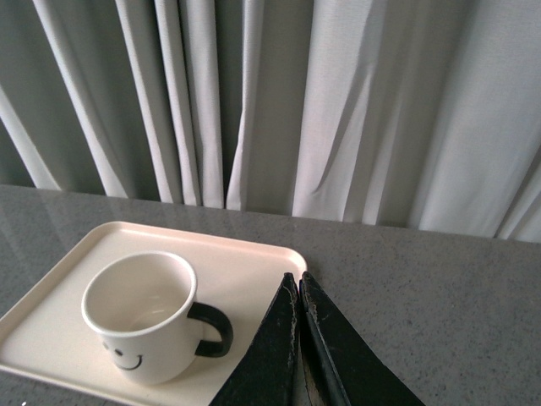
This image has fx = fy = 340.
Prompt: Is the surface at (24, 145) or the surface at (489, 205) the nearer one?
Response: Weighing the surface at (24, 145) against the surface at (489, 205) for camera distance, the nearer is the surface at (489, 205).

Prompt: What depth does the camera see the surface at (409, 250) at in inches?
Response: The picture puts the surface at (409, 250) at a depth of 18.0 inches.

Prompt: Kindly provide the distance between the surface at (489, 205) and the surface at (24, 145). In inches, please.
Response: Straight-line distance, the surface at (489, 205) to the surface at (24, 145): 27.0 inches.

Prompt: How far does the surface at (479, 52) sit from the surface at (332, 160) in inches?
Response: The surface at (479, 52) lies at a distance from the surface at (332, 160) of about 7.5 inches.

Prompt: From the viewpoint of this shot, is the surface at (332, 160) under 32 inches away?
Response: yep

